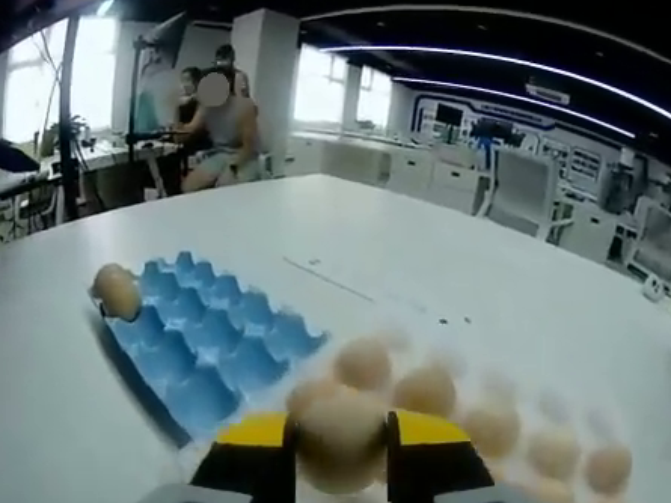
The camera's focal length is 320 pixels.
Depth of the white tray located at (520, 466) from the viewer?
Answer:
0.141 meters
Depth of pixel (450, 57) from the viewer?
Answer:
5.010 meters
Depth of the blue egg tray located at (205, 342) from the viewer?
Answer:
0.242 meters
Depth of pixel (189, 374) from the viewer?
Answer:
0.208 meters
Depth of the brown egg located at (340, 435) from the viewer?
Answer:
0.098 meters
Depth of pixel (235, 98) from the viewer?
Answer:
1.979 meters
